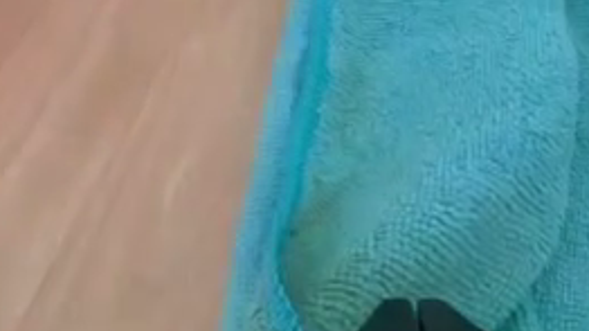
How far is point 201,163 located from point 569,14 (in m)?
0.127

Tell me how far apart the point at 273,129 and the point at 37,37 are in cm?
8.6

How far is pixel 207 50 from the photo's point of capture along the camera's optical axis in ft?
0.761

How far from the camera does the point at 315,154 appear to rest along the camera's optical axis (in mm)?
196

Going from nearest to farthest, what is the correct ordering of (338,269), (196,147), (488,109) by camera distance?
1. (338,269)
2. (488,109)
3. (196,147)

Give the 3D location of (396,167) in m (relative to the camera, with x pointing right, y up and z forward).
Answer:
(0.025, -0.001, 0.178)

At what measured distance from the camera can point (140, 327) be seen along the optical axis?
0.595ft

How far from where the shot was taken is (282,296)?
0.540 ft

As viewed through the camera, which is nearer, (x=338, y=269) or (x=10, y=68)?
(x=338, y=269)

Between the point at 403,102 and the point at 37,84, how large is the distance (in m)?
0.111

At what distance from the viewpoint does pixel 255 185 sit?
201 mm

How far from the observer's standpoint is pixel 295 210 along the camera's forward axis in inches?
7.33

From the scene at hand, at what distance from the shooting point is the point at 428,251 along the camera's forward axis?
0.155m

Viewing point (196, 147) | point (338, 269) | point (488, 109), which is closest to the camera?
point (338, 269)

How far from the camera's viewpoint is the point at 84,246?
195mm

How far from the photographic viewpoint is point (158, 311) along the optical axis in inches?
7.22

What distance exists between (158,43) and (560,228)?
134mm

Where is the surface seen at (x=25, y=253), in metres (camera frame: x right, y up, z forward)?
(-0.070, -0.023, 0.195)

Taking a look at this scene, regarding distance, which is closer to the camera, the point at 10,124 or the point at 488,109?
the point at 488,109

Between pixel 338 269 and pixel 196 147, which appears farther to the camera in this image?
pixel 196 147

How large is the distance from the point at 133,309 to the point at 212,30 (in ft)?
0.314

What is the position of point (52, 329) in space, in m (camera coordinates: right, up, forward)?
(-0.059, -0.041, 0.182)

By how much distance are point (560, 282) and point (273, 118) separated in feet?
0.300
